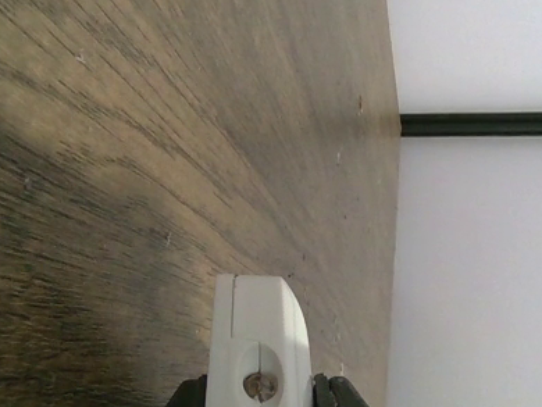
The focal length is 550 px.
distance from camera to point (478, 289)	0.794 meters
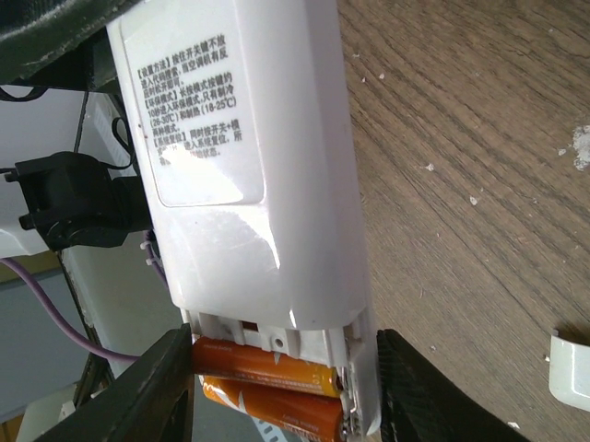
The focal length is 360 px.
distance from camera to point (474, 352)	0.222 meters
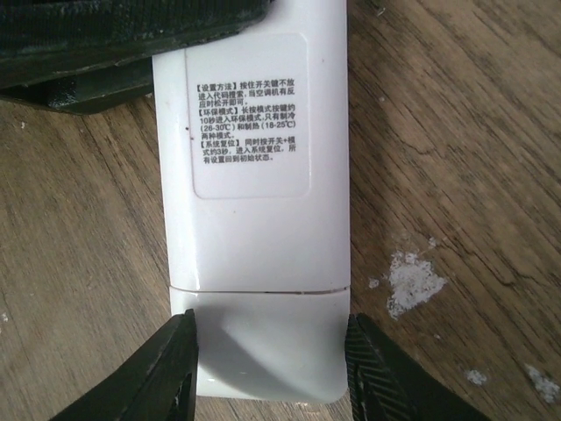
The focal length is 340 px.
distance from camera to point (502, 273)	0.098 meters
